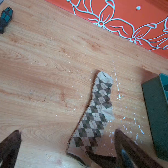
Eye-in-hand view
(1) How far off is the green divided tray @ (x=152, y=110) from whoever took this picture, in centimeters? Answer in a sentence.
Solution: From the viewpoint of this photo, the green divided tray @ (x=152, y=110) is 45.1 centimeters away.
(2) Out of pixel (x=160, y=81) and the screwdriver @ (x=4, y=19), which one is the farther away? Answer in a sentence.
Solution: Given pixel (x=160, y=81) and the screwdriver @ (x=4, y=19), the farther one from the lens is pixel (x=160, y=81).
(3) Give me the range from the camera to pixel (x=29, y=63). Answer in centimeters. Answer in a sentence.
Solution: The distance between the lens and pixel (x=29, y=63) is 29.4 centimeters.
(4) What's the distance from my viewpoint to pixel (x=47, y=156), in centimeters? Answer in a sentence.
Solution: In camera coordinates, pixel (x=47, y=156) has a depth of 23.8 centimeters.
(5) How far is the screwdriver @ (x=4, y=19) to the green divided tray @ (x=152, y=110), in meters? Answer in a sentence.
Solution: From the screwdriver @ (x=4, y=19) to the green divided tray @ (x=152, y=110) it is 0.658 meters.
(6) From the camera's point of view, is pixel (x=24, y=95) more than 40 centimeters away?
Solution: no
